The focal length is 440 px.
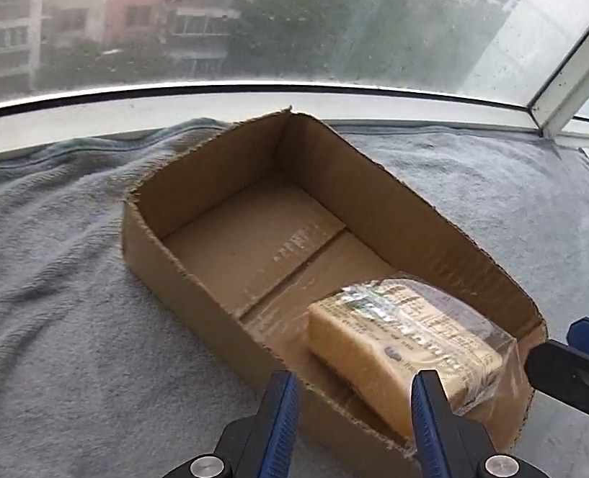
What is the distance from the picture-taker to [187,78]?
1.219 ft

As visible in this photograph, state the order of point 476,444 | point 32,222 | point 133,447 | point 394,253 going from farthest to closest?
point 394,253 > point 32,222 > point 133,447 > point 476,444

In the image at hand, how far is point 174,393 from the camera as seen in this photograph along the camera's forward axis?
0.235 m

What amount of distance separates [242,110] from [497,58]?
37.4 cm

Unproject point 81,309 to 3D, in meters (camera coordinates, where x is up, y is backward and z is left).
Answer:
(-0.041, -0.247, 0.132)

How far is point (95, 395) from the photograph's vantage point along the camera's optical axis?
21.8 cm

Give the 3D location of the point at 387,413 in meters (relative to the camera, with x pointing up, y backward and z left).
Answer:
(-0.092, -0.217, -0.048)

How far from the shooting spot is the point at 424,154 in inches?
18.78

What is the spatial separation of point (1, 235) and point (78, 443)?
0.149 metres

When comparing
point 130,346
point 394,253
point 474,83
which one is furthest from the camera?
point 474,83

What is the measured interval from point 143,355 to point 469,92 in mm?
542

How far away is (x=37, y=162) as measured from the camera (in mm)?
295

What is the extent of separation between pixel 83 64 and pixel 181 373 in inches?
9.85

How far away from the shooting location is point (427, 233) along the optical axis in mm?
321

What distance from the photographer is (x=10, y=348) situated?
213 mm

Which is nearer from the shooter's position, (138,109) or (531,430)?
(531,430)

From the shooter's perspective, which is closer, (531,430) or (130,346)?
(130,346)

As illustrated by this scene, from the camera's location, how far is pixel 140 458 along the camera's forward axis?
205 mm

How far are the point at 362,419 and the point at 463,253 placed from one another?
14.4 centimetres

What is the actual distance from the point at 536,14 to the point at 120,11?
502mm

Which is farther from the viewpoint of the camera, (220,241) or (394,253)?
(394,253)

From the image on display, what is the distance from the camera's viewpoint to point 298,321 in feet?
0.943

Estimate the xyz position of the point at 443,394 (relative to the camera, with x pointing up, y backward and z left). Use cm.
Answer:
(-3.8, -9.8, -3.5)
